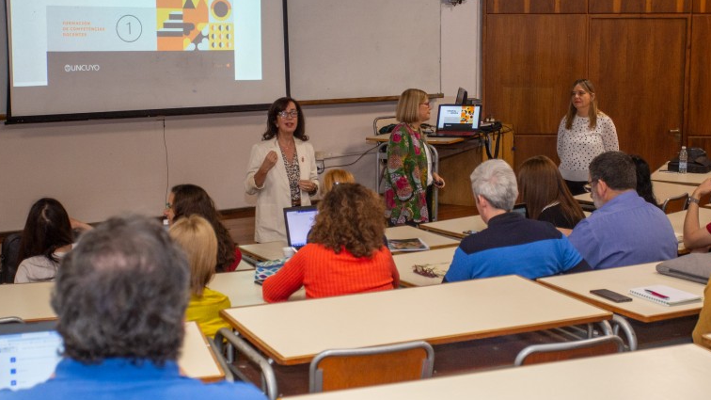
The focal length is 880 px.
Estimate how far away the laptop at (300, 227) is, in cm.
432.8
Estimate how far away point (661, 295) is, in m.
3.174
